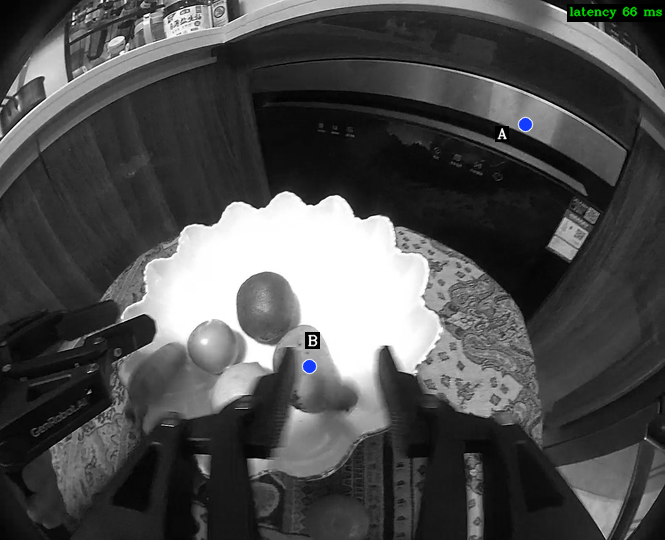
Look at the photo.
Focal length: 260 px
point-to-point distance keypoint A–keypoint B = 13 inches
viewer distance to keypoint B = 7 inches
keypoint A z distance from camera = 7 inches
